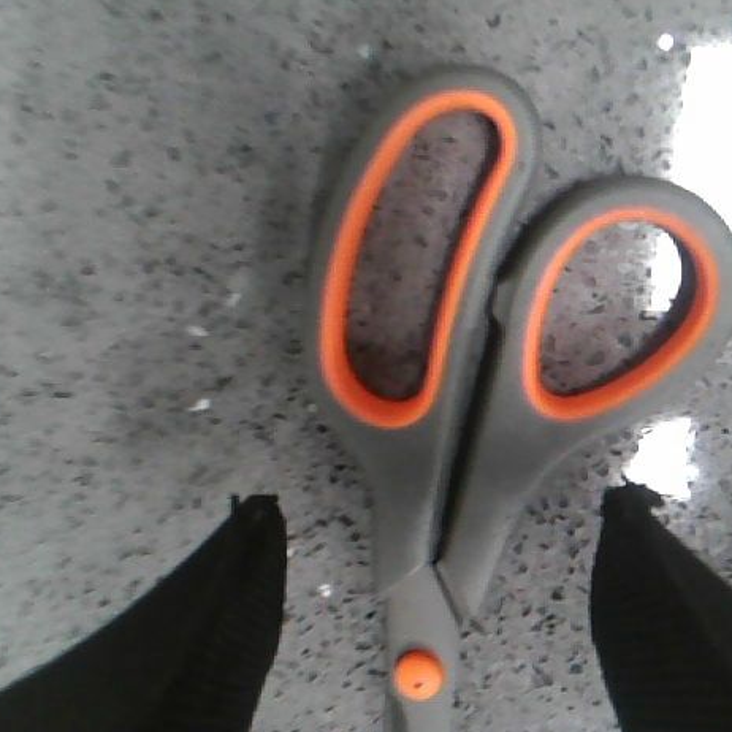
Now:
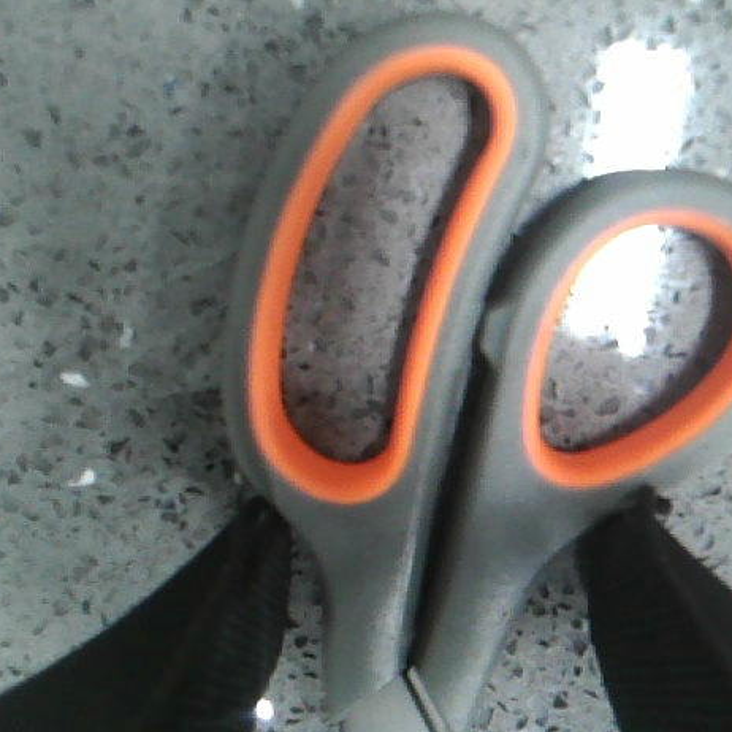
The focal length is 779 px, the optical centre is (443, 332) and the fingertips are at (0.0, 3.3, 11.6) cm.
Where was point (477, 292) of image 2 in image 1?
[490, 270]
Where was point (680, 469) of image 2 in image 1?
[651, 409]
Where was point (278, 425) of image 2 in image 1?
[341, 370]
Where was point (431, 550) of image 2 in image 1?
[455, 467]
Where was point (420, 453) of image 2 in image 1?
[445, 394]
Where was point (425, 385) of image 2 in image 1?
[448, 342]
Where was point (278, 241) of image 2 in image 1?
[345, 230]
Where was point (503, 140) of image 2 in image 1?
[506, 156]
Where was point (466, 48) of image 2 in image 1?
[479, 90]
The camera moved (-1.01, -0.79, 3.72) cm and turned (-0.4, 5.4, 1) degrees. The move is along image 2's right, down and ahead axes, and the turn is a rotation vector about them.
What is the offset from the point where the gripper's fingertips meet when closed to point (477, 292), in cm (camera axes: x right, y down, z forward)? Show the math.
Same point in image 1: (490, 270)
Lens distortion: small
Corrected for the turn = (490, 270) rotated by (0.4, -5.4, -1) degrees = (415, 264)
Disparity in x = 415 - 477 = -62 px
Pixels from centre = 415 - 443 = -28 px
Depth = (focal length * move right - pixels from centre * move ahead) / disparity = (779 * (-1.01) - (-28) * 3.72) / (-62) = (-786.79 - (-104.16)) / (-62) = -682.63 / (-62) = 11.0 cm
Right of the camera = (x - centre x) * depth / focal length = (477 - 443) * 11.0 / 779 = 0.5 cm
Down from the camera = (y - centre y) * depth / focal length = (292 - 332) * 11.0 / 779 = -0.6 cm
Offset = (right, down, depth) - fingertips = (0.5, -0.6, 11.0) - (0.0, 3.3, 11.6) = (0.5, -3.9, -0.6) cm
Would closing now pinch that exact spot? no
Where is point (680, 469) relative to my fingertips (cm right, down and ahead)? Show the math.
Same point in image 1: (651, 409)
Lens distortion: small
Corrected for the turn = (651, 409) rotated by (0.4, -5.4, -1) degrees = (575, 399)
Disparity in x = 575 - 680 = -105 px
Pixels from centre = 575 - 443 = 132 px
Depth = (focal length * move right - pixels from centre * move ahead) / disparity = (779 * (-1.01) - 132 * 3.72) / (-105) = (-786.79 - 491.04) / (-105) = -1277.83 / (-105) = 12.2 cm
Right of the camera = (x - centre x) * depth / focal length = (680 - 443) * 12.2 / 779 = 3.7 cm
Down from the camera = (y - centre y) * depth / focal length = (469 - 332) * 12.2 / 779 = 2.1 cm
Offset = (right, down, depth) - fingertips = (3.7, 2.1, 12.2) - (0.0, 3.3, 11.6) = (3.7, -1.2, 0.6) cm
Would closing now pinch that exact spot? maybe
